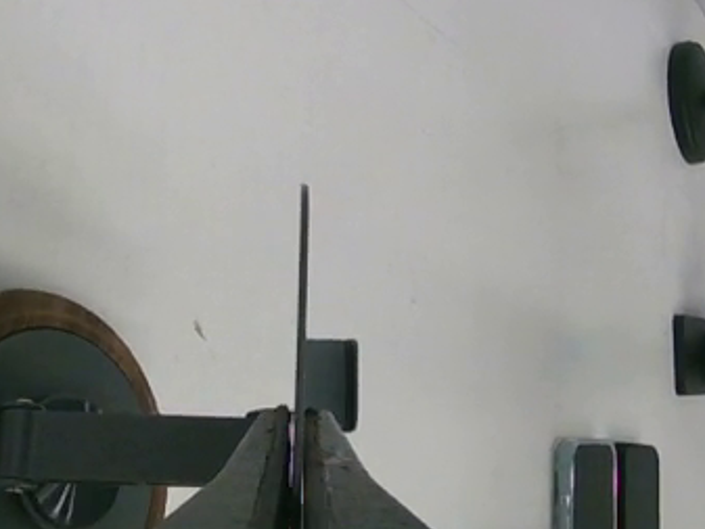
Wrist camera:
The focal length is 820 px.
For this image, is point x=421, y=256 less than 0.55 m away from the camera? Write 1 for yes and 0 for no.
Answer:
1
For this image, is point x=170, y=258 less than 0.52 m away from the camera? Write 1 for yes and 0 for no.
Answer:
1
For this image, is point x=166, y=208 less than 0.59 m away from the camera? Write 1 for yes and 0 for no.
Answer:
1
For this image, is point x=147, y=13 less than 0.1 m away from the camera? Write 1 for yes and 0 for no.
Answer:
0
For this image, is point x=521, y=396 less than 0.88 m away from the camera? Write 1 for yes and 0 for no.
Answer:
1
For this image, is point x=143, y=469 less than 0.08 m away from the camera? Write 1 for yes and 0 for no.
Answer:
0
